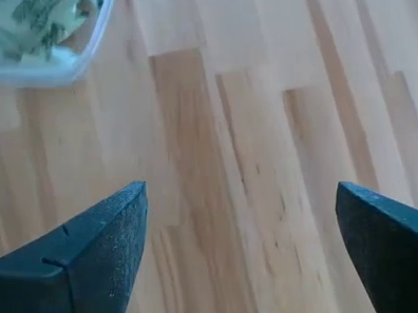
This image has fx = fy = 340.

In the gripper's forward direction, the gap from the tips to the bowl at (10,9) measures 12.2 centimeters.
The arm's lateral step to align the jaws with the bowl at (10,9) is 13.3 centimeters left.
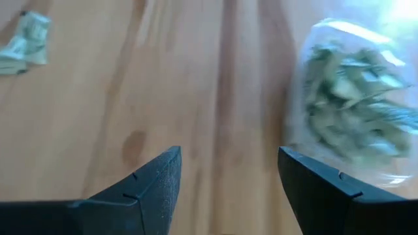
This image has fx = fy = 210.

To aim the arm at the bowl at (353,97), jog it 10.1 centimeters right and 1.3 centimeters up.
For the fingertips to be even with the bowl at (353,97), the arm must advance 6.5 centimeters.
